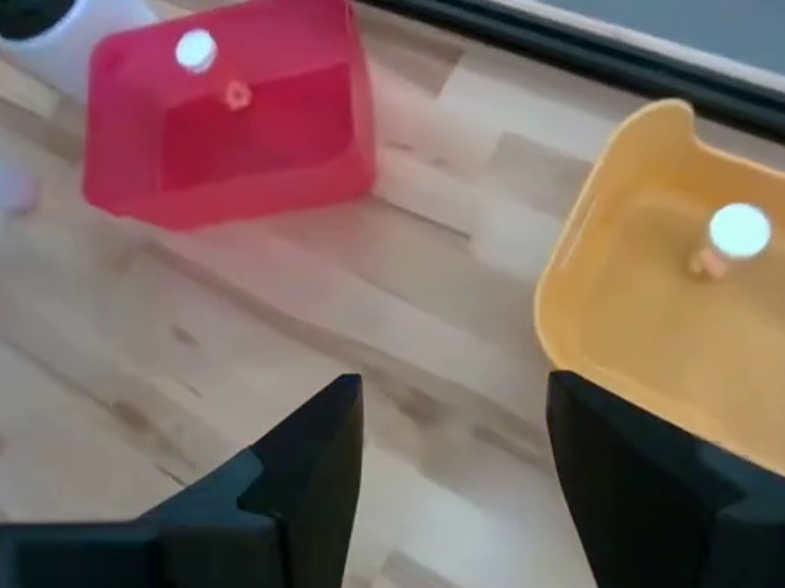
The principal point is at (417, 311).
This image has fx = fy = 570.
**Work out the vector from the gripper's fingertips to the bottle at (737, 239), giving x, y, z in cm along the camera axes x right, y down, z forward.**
(14.2, -5.1, 15.5)

